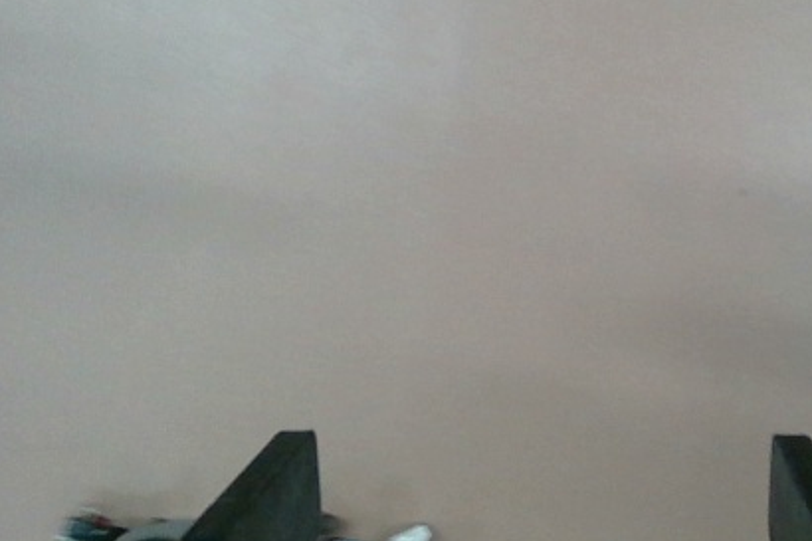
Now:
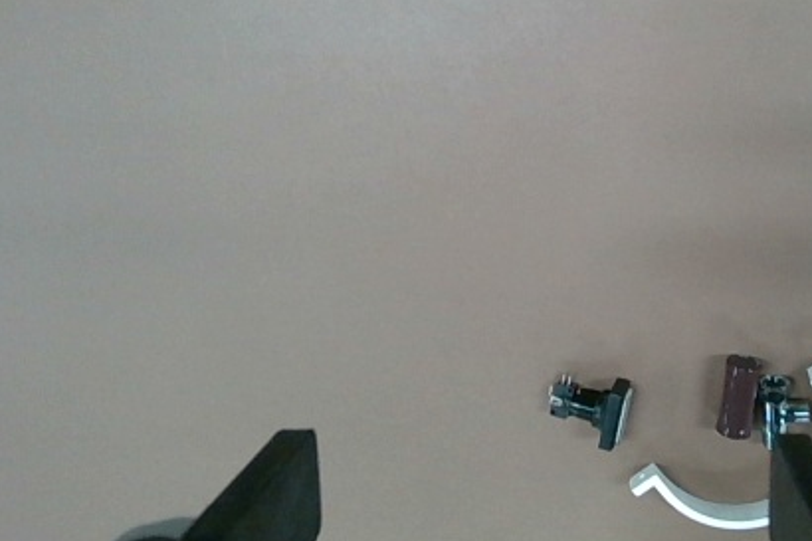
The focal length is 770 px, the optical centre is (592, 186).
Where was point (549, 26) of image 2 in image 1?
[131, 76]
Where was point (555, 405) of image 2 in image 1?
out of view
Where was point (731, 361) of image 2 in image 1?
hidden
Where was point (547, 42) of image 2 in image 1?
[126, 94]
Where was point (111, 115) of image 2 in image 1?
out of view
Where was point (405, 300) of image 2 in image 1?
out of view
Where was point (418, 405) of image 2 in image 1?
out of view
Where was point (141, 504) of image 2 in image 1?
out of view
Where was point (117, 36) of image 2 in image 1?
out of view
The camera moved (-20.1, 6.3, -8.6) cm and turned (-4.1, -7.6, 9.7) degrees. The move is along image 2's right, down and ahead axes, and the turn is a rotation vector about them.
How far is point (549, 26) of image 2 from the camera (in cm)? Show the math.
Match in image 1: (131, 76)
Lens distortion: small
Corrected for the turn = (131, 76) rotated by (4.1, 7.6, -9.7) degrees = (241, 95)
Disparity in x = 241 - 549 = -308 px
Pixels from centre = 241 - 592 = -351 px
Depth = (focal length × move right - pixels from centre × move ahead) / disparity = (770 × (-20.1) - (-351) × (-8.6)) / (-308) = (-15477 - 3018.6) / (-308) = -18495.6 / (-308) = 60.1 cm
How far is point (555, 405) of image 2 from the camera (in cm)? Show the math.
Match in image 1: out of view, so can't triangulate
Depth ≈ 63.1 cm
